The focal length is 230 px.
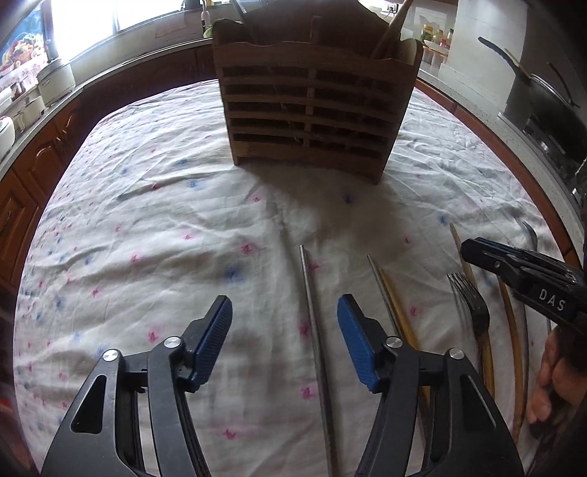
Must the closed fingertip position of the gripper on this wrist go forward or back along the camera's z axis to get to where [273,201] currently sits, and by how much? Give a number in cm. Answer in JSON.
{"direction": "forward", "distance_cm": 4.7}

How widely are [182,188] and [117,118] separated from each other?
32.7 centimetres

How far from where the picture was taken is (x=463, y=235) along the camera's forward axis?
0.538ft

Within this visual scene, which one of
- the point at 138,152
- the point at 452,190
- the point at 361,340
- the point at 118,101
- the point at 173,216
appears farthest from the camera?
the point at 118,101

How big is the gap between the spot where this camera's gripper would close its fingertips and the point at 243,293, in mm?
25

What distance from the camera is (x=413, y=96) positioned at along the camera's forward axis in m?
0.366

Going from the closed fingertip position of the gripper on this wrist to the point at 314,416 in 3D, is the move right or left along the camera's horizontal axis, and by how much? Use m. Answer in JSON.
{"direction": "right", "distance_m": 0.018}

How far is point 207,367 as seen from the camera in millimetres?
72

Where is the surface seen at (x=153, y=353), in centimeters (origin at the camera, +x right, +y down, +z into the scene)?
(-4.6, 4.0, 6.4)

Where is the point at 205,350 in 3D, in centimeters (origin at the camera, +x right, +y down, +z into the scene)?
(-2.9, 4.1, 7.4)

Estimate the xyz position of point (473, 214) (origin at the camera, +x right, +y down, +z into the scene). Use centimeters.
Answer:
(20.5, -2.8, 17.9)

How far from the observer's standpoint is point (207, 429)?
0.089m

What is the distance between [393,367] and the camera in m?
0.062

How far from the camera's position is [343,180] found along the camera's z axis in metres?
0.194

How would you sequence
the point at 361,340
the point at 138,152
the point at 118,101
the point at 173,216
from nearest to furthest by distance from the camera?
the point at 361,340 < the point at 173,216 < the point at 138,152 < the point at 118,101

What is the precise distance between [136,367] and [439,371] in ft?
0.366

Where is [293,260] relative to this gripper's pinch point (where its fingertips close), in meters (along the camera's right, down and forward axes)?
(0.007, -0.022, 0.019)

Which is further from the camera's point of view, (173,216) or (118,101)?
(118,101)

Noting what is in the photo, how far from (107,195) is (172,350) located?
209mm

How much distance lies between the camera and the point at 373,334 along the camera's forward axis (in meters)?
0.080

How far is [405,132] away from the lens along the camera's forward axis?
10.21 inches

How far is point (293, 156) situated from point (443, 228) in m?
0.153

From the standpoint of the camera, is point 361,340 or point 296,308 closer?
point 361,340

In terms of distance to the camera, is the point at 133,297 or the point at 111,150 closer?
the point at 133,297

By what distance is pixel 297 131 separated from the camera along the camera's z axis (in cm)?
16.9

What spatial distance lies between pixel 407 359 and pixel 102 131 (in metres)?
0.506

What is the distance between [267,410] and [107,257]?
0.164 meters
